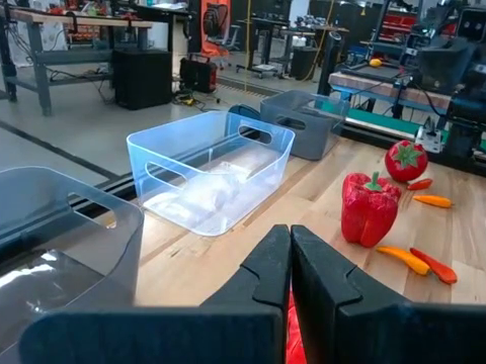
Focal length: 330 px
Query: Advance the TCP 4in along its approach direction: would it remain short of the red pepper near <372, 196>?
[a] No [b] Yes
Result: b
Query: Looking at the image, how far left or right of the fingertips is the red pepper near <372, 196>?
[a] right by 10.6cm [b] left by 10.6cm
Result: a
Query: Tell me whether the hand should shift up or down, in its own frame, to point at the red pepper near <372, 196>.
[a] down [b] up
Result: a
